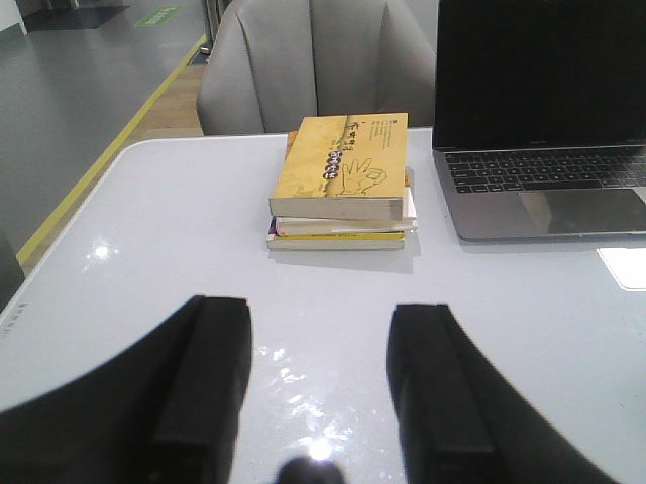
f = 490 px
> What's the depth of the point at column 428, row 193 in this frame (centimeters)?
63.7
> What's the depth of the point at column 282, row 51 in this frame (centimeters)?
99.8
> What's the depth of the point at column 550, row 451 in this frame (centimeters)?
6.8
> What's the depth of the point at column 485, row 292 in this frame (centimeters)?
48.6
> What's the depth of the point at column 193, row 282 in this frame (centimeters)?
52.2
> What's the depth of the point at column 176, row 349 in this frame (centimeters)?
9.1
